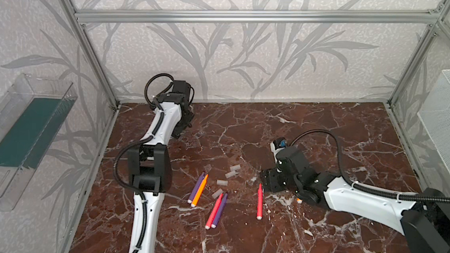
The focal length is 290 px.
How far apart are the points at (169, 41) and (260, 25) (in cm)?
33.5
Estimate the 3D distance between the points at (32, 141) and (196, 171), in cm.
50.3
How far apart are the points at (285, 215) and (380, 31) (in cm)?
72.2
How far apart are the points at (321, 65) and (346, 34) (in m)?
0.149
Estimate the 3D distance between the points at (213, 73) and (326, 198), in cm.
72.1
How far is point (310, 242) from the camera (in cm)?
86.5
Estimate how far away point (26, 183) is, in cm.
62.1
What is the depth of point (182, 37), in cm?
105.5
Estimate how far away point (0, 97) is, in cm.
69.4
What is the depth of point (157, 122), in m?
0.778
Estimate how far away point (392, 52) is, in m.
1.107
